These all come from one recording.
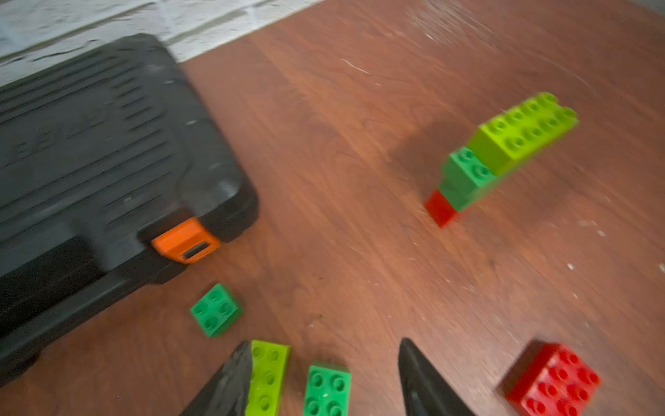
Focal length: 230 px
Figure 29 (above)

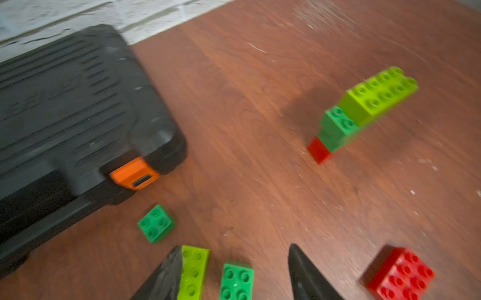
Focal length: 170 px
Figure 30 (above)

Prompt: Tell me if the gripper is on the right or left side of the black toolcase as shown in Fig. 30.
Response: right

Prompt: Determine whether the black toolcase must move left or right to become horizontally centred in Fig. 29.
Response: right

